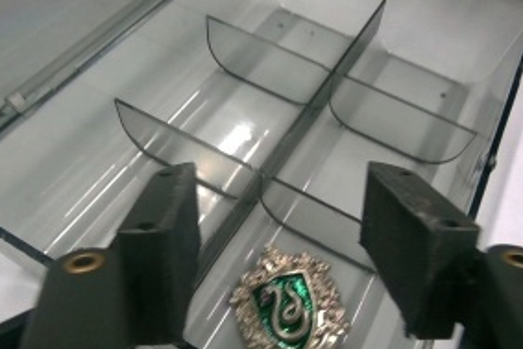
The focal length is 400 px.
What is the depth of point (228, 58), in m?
0.184
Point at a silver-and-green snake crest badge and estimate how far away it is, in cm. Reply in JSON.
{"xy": [285, 298], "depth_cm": 13.0}
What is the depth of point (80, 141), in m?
0.161
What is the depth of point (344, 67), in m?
0.174
